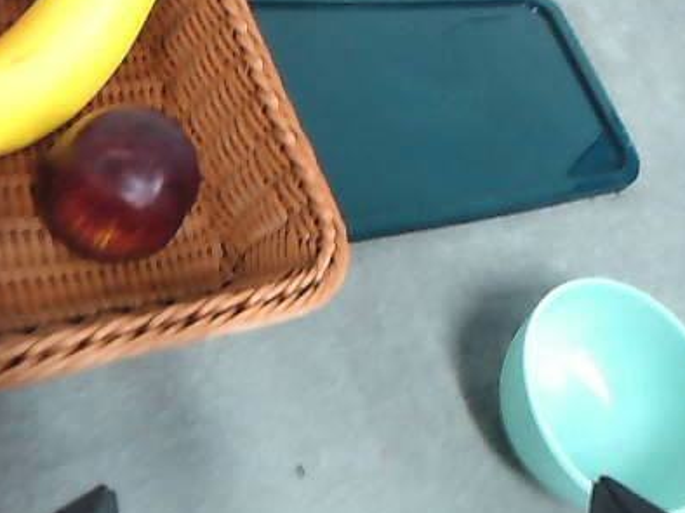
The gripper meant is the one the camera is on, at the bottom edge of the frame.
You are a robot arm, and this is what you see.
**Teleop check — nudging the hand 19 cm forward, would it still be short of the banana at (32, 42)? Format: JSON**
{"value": true}

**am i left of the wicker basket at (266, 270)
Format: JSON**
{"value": false}

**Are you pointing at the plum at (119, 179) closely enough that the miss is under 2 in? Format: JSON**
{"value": false}

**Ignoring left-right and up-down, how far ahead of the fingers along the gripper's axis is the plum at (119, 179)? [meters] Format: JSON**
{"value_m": 0.196}

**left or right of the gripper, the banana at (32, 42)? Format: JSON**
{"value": "left"}

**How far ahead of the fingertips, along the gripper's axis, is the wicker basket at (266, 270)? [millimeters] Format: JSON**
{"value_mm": 230}

